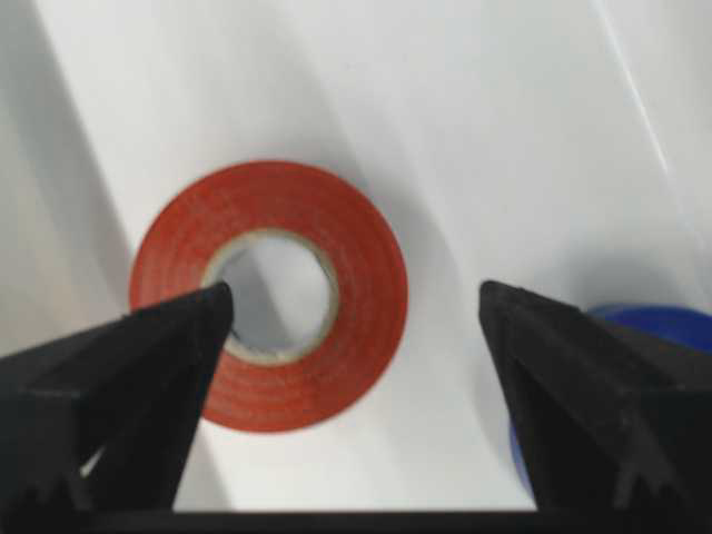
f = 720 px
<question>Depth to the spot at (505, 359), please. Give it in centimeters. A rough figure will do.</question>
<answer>14 centimeters</answer>
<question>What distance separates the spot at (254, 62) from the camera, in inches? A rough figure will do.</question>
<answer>8 inches</answer>
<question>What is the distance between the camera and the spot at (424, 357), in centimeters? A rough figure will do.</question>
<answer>22 centimeters</answer>
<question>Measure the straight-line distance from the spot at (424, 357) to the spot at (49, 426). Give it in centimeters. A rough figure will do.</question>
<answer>15 centimeters</answer>
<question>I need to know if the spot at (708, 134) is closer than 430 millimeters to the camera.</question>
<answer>yes</answer>
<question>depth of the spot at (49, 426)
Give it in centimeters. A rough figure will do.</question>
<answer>8 centimeters</answer>
